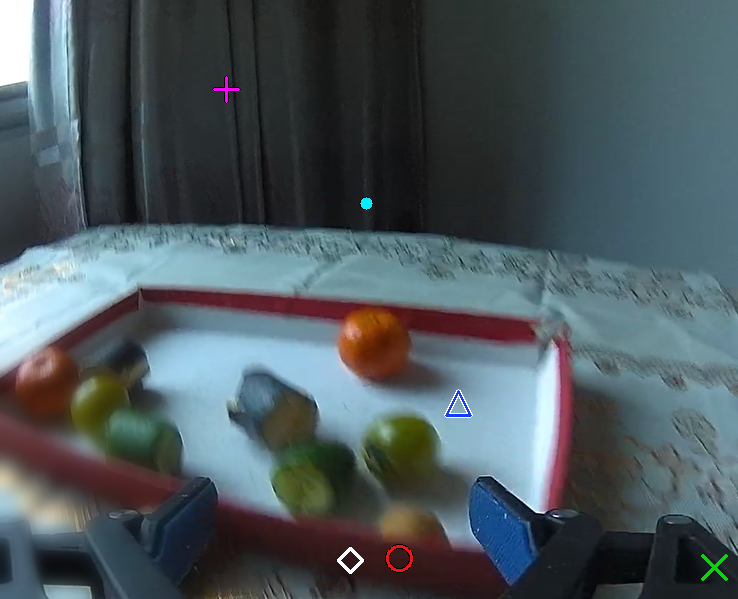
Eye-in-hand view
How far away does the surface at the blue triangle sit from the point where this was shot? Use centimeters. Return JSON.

{"value_cm": 29.0}

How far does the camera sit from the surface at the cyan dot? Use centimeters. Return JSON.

{"value_cm": 126.7}

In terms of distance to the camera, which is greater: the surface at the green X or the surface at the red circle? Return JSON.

{"value": "surface at the red circle"}

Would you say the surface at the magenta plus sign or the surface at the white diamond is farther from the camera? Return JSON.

{"value": "surface at the magenta plus sign"}

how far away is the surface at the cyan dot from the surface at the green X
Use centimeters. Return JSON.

{"value_cm": 123.6}

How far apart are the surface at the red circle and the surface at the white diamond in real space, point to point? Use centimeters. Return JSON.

{"value_cm": 2.0}

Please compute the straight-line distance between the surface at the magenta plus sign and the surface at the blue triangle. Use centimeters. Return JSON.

{"value_cm": 81.7}

